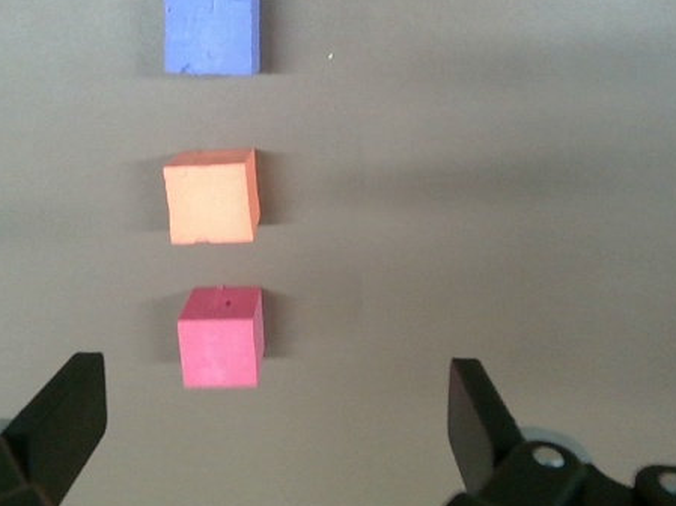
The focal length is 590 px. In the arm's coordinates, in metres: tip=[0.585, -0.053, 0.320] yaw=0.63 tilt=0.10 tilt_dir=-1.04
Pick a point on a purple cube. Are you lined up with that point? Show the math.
Purple cube: pixel (211, 21)
Spot straight below the gripper: (306, 172)
Offset right in the image ≈ -0.060 m
Offset up in the image ≈ 0.119 m
Image right, in the arm's axes = (cos(yaw), sin(yaw)) = (cos(0.63), sin(0.63)) = (0.808, 0.589)
Image up, in the arm's axes = (-sin(yaw), cos(yaw)) = (-0.589, 0.808)
Move = offset right * image right + offset up * image up = -0.060 * (0.808, 0.589) + 0.119 * (-0.589, 0.808) = (-0.119, 0.061) m
Goal = tip + move = (0.585, -0.053) + (-0.119, 0.061) = (0.466, 0.008) m
Distance to move = sqrt((-0.119)^2 + 0.061^2) = 0.134 m
Lined up (within 0.02 m)? 0.134 >= 0.02, so no
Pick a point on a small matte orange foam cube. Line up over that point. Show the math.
Small matte orange foam cube: pixel (211, 185)
Spot straight below the gripper: (306, 172)
Offset right in the image ≈ -0.068 m
Offset up in the image ≈ 0.004 m
Image right, in the arm's axes = (cos(yaw), sin(yaw)) = (cos(0.63), sin(0.63)) = (0.808, 0.589)
Image up, in the arm's axes = (-sin(yaw), cos(yaw)) = (-0.589, 0.808)
Move = offset right * image right + offset up * image up = -0.068 * (0.808, 0.589) + 0.004 * (-0.589, 0.808) = (-0.057, -0.037) m
Goal = tip + move = (0.585, -0.053) + (-0.057, -0.037) = (0.528, -0.090) m
Distance to move = sqrt((-0.057)^2 + (-0.037)^2) = 0.068 m
Lined up to begin with (within 0.02 m)? 0.068 >= 0.02, so no
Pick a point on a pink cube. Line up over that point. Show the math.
Pink cube: pixel (222, 321)
Spot straight below the gripper: (306, 172)
Offset right in the image ≈ -0.067 m
Offset up in the image ≈ -0.107 m
Image right, in the arm's axes = (cos(yaw), sin(yaw)) = (cos(0.63), sin(0.63)) = (0.808, 0.589)
Image up, in the arm's axes = (-sin(yaw), cos(yaw)) = (-0.589, 0.808)
Move = offset right * image right + offset up * image up = -0.067 * (0.808, 0.589) + (-0.107) * (-0.589, 0.808) = (0.009, -0.126) m
Goal = tip + move = (0.585, -0.053) + (0.009, -0.126) = (0.594, -0.179) m
Distance to move = sqrt(0.009^2 + (-0.126)^2) = 0.126 m
Lined up to begin with (within 0.02 m)? 0.126 >= 0.02, so no
